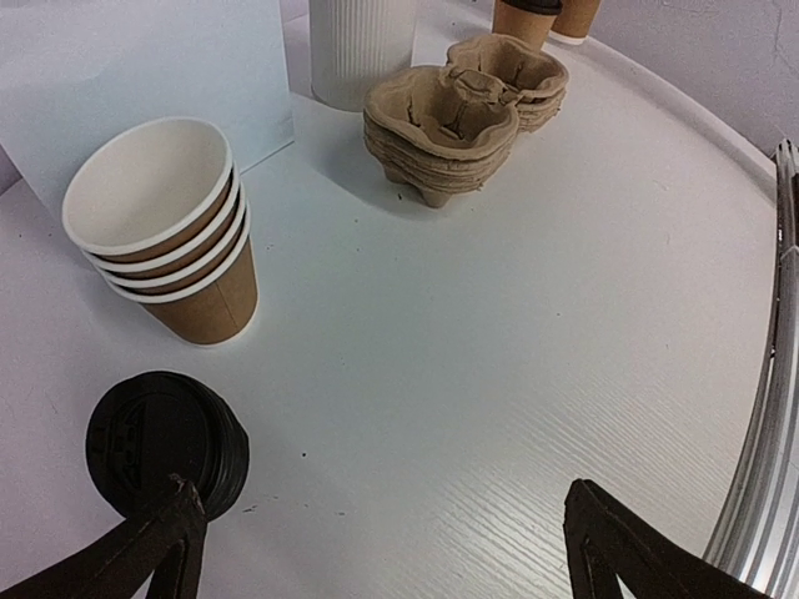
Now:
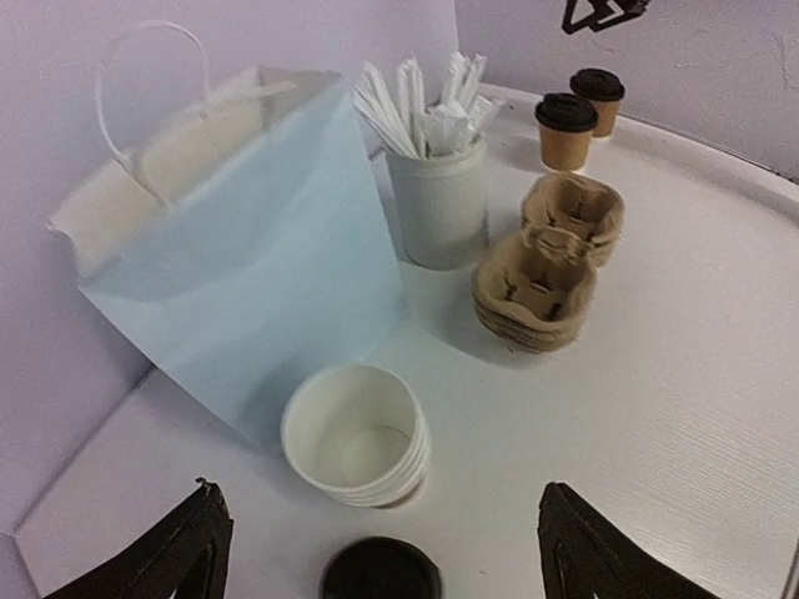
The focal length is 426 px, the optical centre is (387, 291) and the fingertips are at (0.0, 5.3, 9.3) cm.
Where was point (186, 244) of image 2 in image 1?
out of view
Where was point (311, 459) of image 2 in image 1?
[101, 235]
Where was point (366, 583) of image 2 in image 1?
[141, 426]
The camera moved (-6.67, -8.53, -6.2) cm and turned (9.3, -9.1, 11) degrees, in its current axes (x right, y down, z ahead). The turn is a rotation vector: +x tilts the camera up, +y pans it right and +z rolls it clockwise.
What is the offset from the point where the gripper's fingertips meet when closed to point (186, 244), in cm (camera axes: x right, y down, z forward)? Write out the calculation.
In image 1: out of view, so can't triangulate
Estimated depth ≈ 21.7 cm
Right of the camera ≈ -11.2 cm
Down from the camera ≈ -2.6 cm
Offset = (right, down, depth) - fingertips = (-11.2, -2.6, 21.7) - (0.0, 5.3, 9.3) = (-11.2, -7.9, 12.4) cm
Would the fingertips close on that exact spot? no
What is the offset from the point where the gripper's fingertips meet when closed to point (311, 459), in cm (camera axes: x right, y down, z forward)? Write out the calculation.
In image 1: (101, 235)
Lens distortion: too large to triangulate
Estimated depth ≈ 27.2 cm
Right of the camera ≈ -5.2 cm
Down from the camera ≈ 11.5 cm
Offset = (right, down, depth) - fingertips = (-5.2, 11.5, 27.2) - (0.0, 5.3, 9.3) = (-5.2, 6.2, 17.9) cm
Would the fingertips close on that exact spot? no
